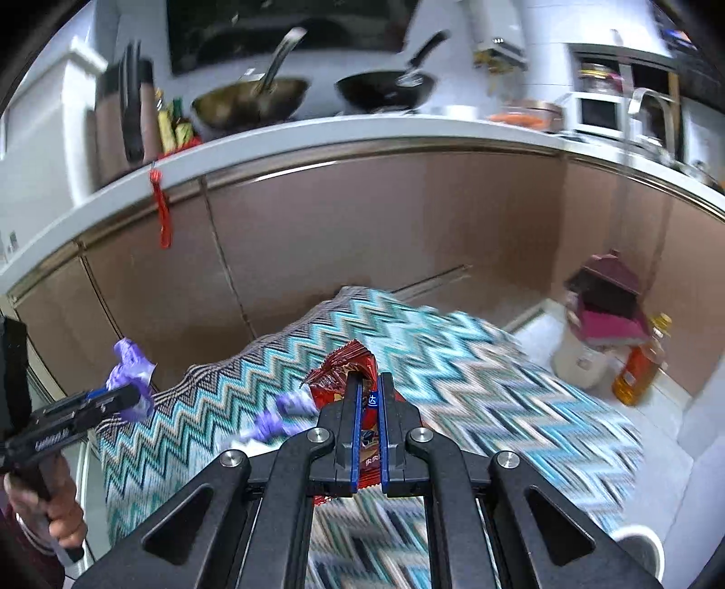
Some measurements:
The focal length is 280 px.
Input: Work out how much farther pixel (602,366) lies from the camera than the teal zigzag rug at pixel (499,363) does. Answer in cm. Reply in plain English.
Output: Roughly 33.6 centimeters farther from the camera.
Input: Give the depth of the maroon swing-lid bin at pixel (603,308) relative to the camera. Answer in cm. Reply in plain English.
Output: About 64.6 centimeters from the camera.
Input: How far from the camera would you say pixel (484,388) is in cm? Reply in plain English.
Output: Depth: 32.0 centimeters.
